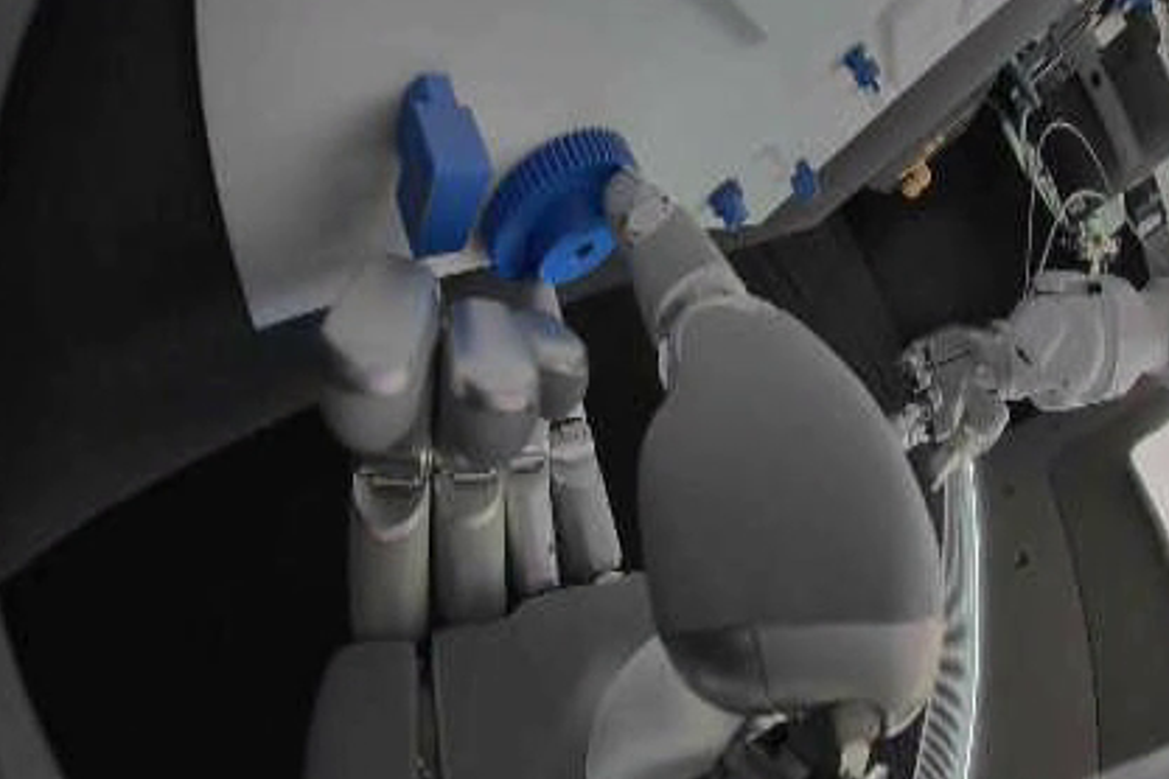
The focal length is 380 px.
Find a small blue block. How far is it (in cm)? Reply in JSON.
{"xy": [441, 155], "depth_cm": 6.0}
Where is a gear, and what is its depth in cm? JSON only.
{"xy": [553, 200], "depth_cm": 11.3}
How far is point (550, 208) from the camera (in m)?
0.114
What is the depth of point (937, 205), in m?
1.919
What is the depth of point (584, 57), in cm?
8.6
